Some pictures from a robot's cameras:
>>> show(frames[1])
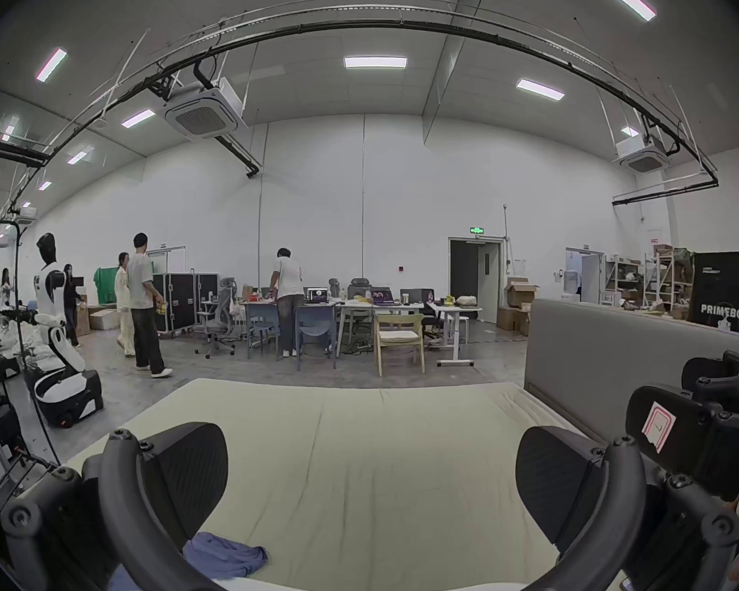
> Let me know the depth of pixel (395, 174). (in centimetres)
Roughly 588 centimetres.
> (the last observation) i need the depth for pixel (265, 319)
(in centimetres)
Its depth is about 332 centimetres.
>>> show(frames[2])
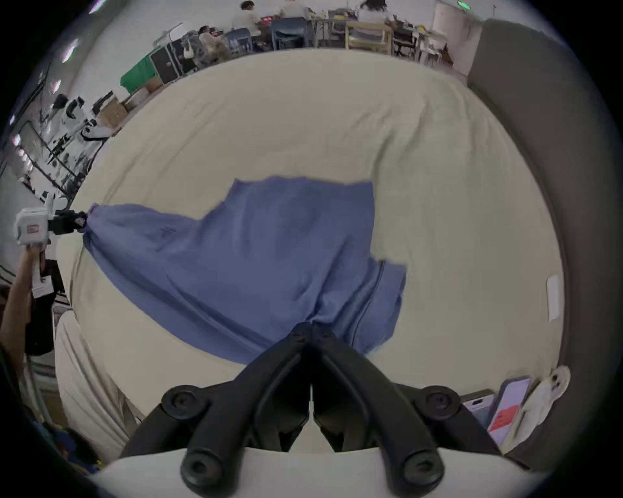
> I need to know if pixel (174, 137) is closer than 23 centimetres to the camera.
No
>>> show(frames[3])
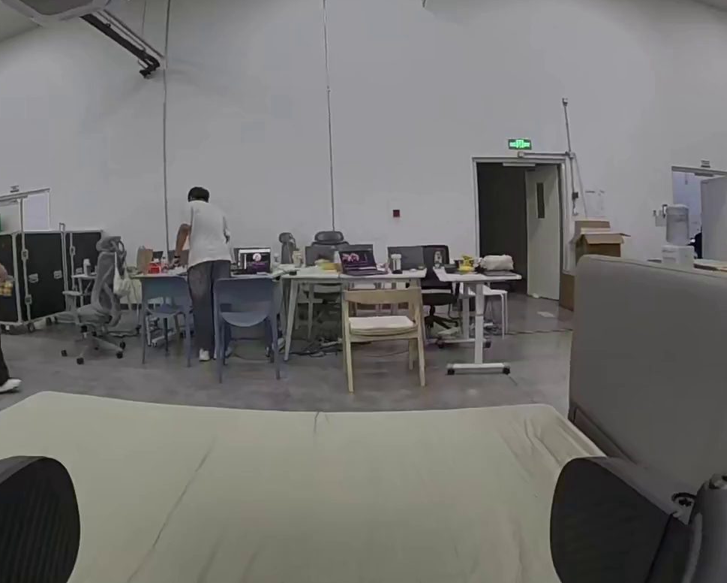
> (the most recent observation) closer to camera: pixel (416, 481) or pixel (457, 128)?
That's pixel (416, 481).
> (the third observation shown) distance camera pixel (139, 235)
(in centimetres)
Estimated at 595 centimetres.
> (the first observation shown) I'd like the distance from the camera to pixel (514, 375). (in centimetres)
About 270 centimetres from the camera.
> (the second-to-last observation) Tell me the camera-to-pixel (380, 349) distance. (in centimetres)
15 centimetres or so.
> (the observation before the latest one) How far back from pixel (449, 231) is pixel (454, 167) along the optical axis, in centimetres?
About 4 centimetres.
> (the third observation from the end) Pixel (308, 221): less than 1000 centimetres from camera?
Yes
